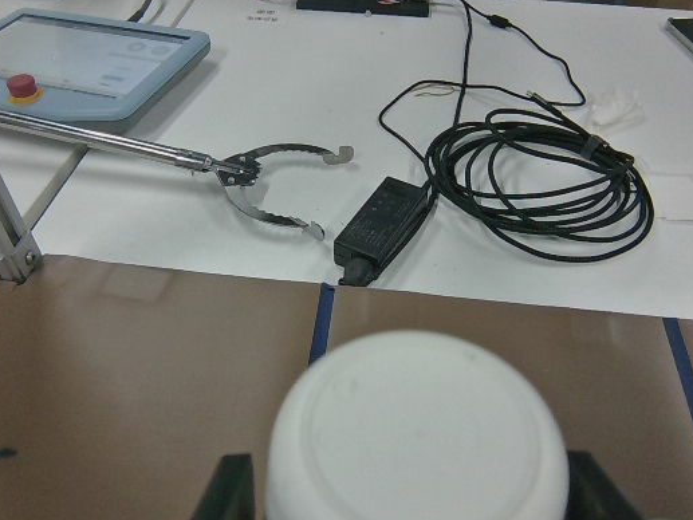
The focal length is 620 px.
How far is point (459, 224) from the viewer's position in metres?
0.607

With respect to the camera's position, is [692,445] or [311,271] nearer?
[692,445]

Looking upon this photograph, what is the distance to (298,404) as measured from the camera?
0.475 ft

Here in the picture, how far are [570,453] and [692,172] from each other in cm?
61.7

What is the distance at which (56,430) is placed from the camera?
37.2 centimetres

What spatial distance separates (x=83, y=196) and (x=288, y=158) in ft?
0.698

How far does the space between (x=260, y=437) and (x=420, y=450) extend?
0.252 m

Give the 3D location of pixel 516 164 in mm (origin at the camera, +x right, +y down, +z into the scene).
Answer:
(183, -103, 665)

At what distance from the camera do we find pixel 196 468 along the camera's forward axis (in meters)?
0.357

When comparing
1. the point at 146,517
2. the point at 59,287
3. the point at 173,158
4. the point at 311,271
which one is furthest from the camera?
the point at 173,158

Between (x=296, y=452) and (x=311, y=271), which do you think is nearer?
(x=296, y=452)

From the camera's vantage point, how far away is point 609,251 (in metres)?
0.582

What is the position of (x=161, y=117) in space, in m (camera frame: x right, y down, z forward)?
(-0.217, -0.168, 0.735)

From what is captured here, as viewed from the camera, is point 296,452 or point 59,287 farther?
point 59,287

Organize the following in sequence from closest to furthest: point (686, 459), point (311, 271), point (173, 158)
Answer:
point (686, 459) < point (311, 271) < point (173, 158)

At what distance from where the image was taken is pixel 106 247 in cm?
58.6

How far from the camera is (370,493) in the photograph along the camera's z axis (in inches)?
5.02

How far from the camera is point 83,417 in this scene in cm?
37.8

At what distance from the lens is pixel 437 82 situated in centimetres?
79.2

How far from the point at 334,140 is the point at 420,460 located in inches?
23.63

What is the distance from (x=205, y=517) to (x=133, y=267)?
36.3cm

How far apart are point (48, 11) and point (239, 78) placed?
299 millimetres

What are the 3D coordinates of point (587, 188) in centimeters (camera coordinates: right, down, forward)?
(23.9, -7.1, 61.4)
